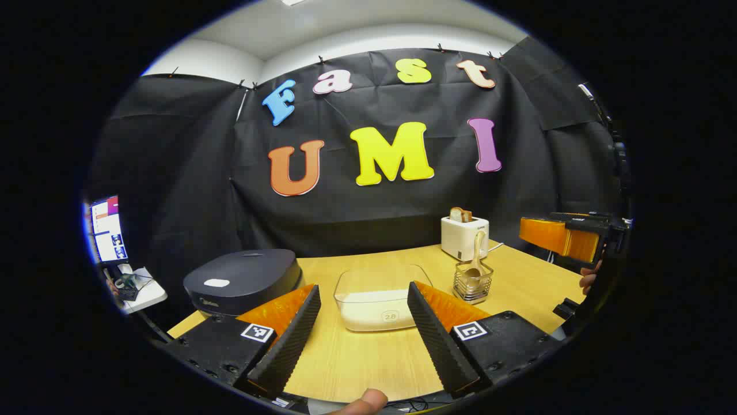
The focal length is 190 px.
does the dark rice cooker at (245, 279) sit further than 0.093m away from the lens
Answer: yes
what is distance of the point at (466, 197) to the camera
[metres]
Answer: 0.685m
I need to know which of the point at (440, 193) and the white toaster at (464, 236) is farther from the camera.
Answer: the point at (440, 193)
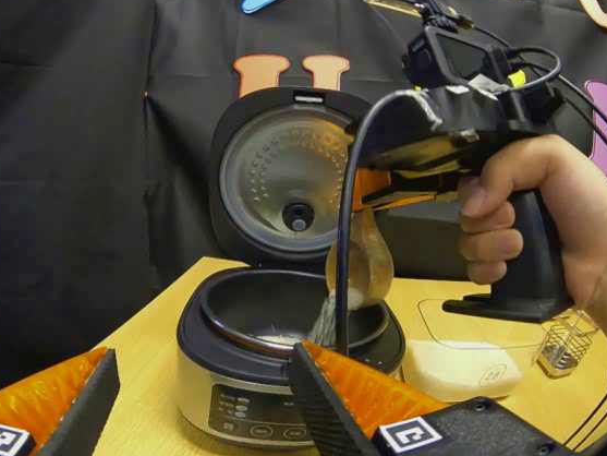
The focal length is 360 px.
does the raised lid at (288, 178) sit further than 0.6m away from the lens
Answer: no
what is distance of the rice cooker at (276, 351) to the camera
[metres]
Answer: 0.244m
I need to know which of the point at (83, 252) and the point at (298, 255) is farther from the camera.
Answer: the point at (83, 252)
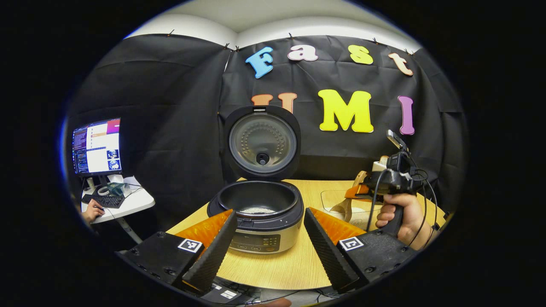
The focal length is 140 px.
does the point at (288, 213) sit further than 0.4m away from the lens
Answer: no
what is distance of the point at (269, 89) to the camera
[metres]
Answer: 0.810m
I need to know which of the point at (172, 209) and the point at (229, 84) is farther from the camera.
Answer: the point at (229, 84)
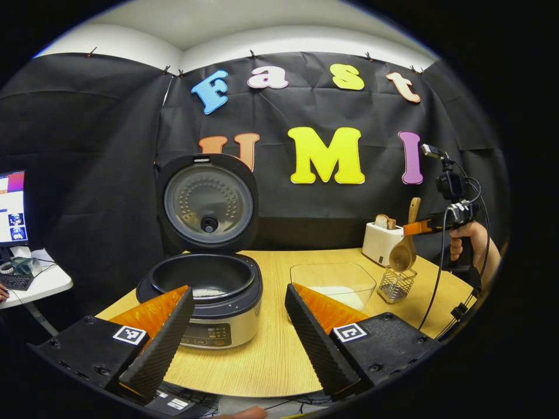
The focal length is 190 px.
does the point at (282, 269) sit further than 0.3m away from the lens
Answer: yes
what is distance of the point at (321, 338) to the camera
[metres]
Answer: 0.069m
I need to know which of the point at (137, 234) and the point at (98, 255) is farther from the camera.
Answer: the point at (137, 234)
